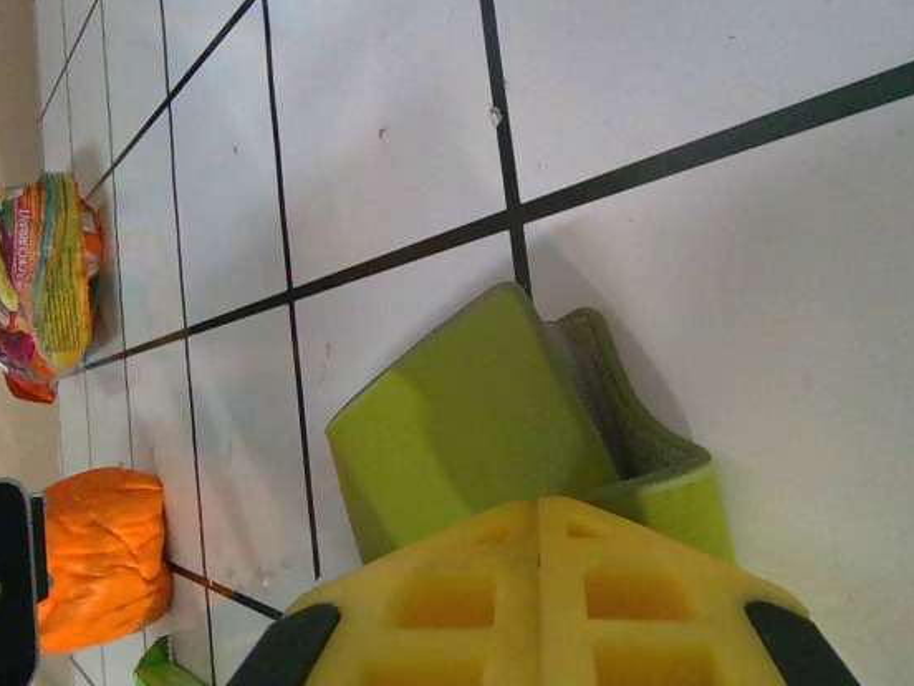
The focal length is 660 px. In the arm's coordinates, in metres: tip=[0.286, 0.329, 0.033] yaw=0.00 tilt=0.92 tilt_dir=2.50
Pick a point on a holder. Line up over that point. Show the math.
Holder: at (474, 421)
Going straight down, the gripper lands at: (633, 504)
Gap right in the image: about -0.019 m
Gap up in the image: about 0.014 m
Image right, in the arm's axes = (cos(yaw), sin(yaw)) = (cos(0.00), sin(0.00)) = (1.000, 0.000)
Image up, in the arm's axes = (-sin(yaw), cos(yaw)) = (0.000, 1.000)
Move = gap right * image right + gap up * image up = -0.019 * (1.000, 0.000) + 0.014 * (0.000, 1.000) = (-0.019, 0.014) m
Goal = tip + move = (0.286, 0.329) + (-0.019, 0.014) = (0.267, 0.343) m
Length of the move = sqrt((-0.019)^2 + 0.014^2) = 0.024 m
Already lined up (within 0.02 m)? 0.024 >= 0.02, so no
